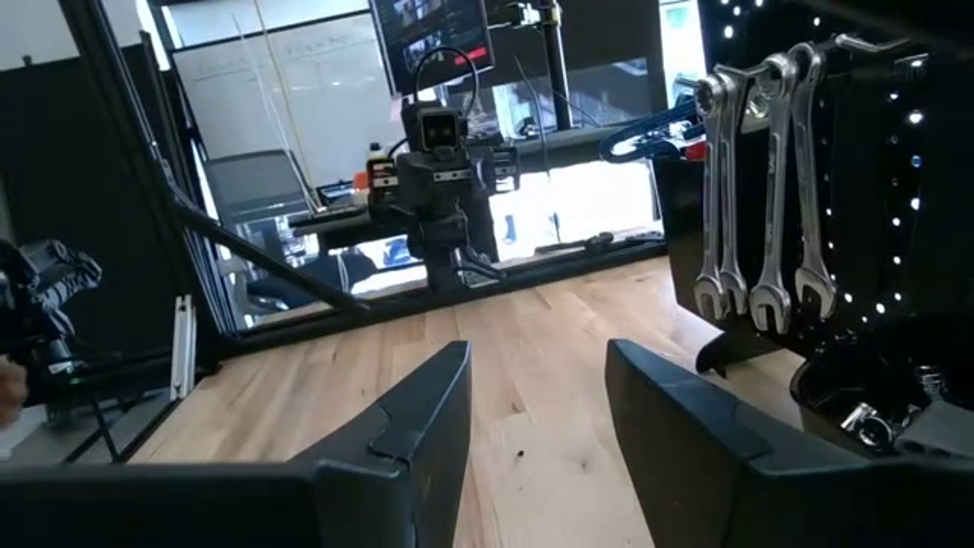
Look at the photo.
* **the peg board at <891, 116> forward separation from the gripper tips along the gripper's pointing direction:** 127 mm
* **the peg board at <891, 116> above/below tool axis (wrist cam):** 47 mm up
* **the peg board at <891, 116> L/R of the jaws:** right
